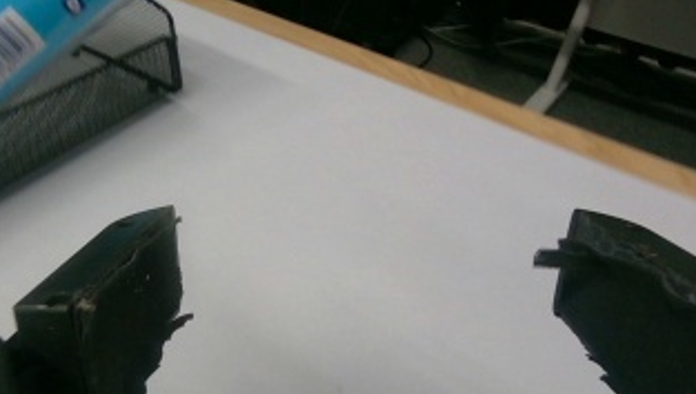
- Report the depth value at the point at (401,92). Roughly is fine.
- Approx. 435 mm
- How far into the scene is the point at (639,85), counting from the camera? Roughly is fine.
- Approx. 1792 mm
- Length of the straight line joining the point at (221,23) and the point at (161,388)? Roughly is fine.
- Approx. 402 mm
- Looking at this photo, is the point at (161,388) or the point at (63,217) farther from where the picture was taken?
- The point at (63,217)
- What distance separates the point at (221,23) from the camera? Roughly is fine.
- Approx. 510 mm
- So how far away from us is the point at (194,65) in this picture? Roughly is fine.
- Approx. 442 mm
